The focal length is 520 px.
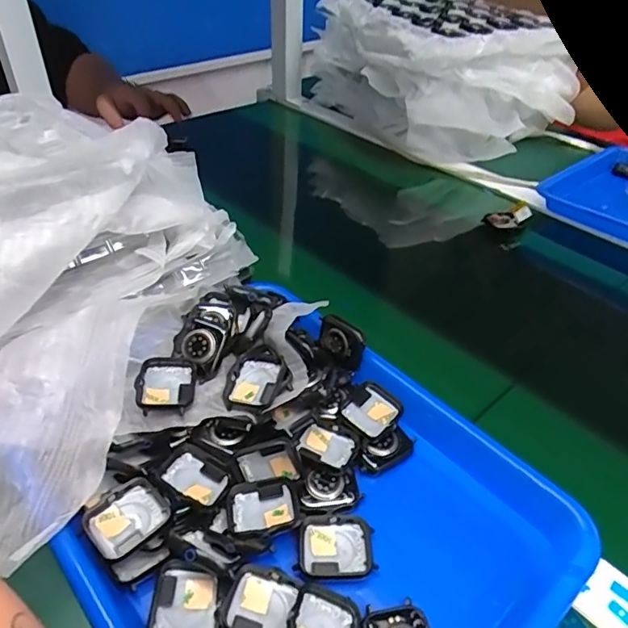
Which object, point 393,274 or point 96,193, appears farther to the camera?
point 393,274

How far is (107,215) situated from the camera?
36.9 centimetres

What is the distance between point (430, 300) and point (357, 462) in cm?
79.0

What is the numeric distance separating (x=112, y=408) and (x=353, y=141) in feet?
2.24

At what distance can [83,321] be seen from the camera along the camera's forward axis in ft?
1.21

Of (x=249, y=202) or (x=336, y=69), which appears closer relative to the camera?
(x=336, y=69)

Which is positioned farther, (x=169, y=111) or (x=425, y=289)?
(x=425, y=289)

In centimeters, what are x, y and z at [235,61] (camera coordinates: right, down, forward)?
(-21.0, -67.2, 138.4)

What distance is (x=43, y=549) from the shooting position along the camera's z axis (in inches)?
11.43

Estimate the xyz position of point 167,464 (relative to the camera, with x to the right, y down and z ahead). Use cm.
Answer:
(-9.3, 9.5, 32.9)

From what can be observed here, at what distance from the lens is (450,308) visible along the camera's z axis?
3.626 feet

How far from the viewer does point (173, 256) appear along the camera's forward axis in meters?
0.42

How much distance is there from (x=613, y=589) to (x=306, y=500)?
0.620 ft

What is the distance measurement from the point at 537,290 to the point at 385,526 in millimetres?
837

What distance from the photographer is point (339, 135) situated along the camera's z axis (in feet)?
2.95

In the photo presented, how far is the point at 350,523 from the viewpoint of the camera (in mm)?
325

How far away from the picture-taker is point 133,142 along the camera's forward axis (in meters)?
0.40

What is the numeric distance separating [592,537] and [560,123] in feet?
2.38

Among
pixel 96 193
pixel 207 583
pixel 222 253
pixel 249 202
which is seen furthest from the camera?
pixel 249 202

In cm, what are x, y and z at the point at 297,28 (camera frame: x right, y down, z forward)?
(-2.6, -45.3, 82.5)

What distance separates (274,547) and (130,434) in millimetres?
119

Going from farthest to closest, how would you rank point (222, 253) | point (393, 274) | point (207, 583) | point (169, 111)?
point (393, 274) → point (169, 111) → point (222, 253) → point (207, 583)

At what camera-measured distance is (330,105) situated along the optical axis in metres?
0.88
